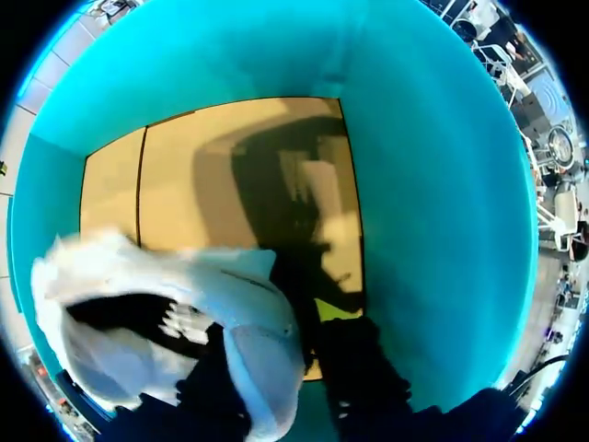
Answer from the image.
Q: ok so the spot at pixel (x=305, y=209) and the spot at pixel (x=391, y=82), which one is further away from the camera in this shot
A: the spot at pixel (x=305, y=209)
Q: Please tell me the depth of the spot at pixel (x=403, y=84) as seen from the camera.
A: around 0.065 metres
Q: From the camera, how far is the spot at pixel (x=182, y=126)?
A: around 0.155 metres
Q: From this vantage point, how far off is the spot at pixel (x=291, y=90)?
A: around 0.150 metres
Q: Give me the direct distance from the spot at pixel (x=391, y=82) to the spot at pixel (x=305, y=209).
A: around 0.112 metres
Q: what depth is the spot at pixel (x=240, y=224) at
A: around 0.152 metres
